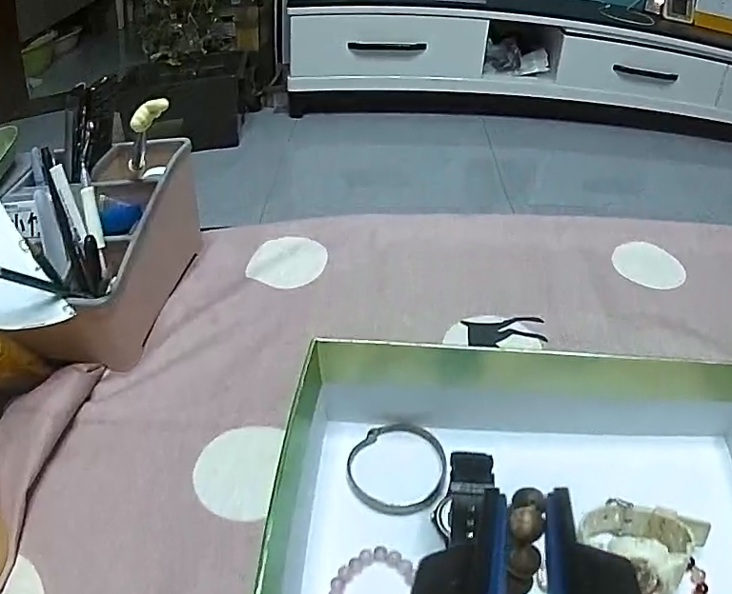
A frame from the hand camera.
The real-world distance between pixel [253, 137] and pixel [124, 49] is approximately 5.4ft.
The distance between the lens and pixel [437, 121] is 6.0ft.
Pixel [650, 413] appears at a camera distance of 1.1ft.
Comparing pixel [253, 137] and pixel [223, 278], the smaller distance from the camera belongs to pixel [223, 278].
From the viewpoint of this photo, pixel [594, 368] is 1.0ft away.
The depth of pixel [124, 49] is 9.1ft.
